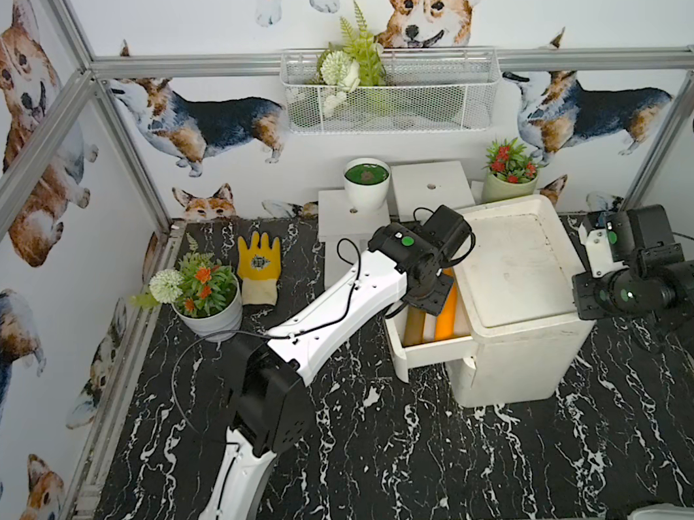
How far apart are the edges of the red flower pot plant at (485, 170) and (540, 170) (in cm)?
10.7
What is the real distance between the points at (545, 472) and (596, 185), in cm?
71.8
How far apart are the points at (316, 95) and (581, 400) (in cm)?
74.9
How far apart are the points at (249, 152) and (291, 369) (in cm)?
73.1
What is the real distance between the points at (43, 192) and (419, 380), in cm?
74.2
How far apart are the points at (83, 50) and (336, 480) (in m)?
0.900
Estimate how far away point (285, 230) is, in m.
1.224
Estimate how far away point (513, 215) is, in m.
0.909
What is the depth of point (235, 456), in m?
0.578
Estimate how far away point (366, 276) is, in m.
0.582
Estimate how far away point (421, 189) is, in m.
0.979
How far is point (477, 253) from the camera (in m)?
0.852
